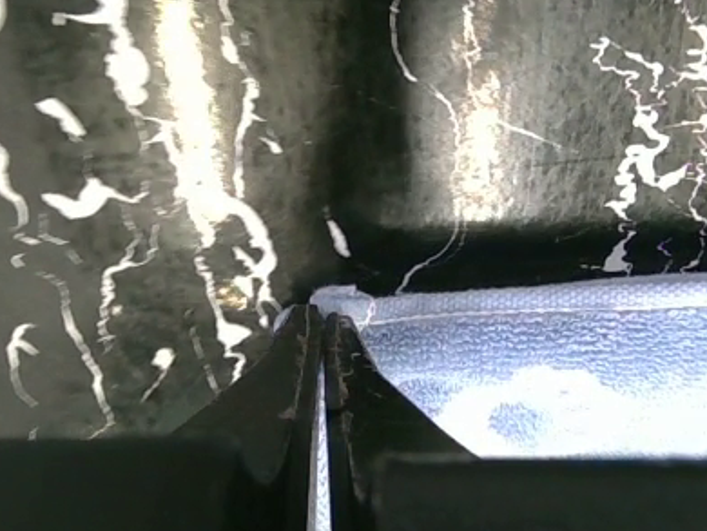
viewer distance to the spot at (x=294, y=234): 7 inches
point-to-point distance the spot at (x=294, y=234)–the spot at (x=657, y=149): 3 inches
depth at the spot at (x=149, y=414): 8 inches
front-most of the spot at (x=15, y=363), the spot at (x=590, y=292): The spot at (x=590, y=292)
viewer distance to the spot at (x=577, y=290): 6 inches
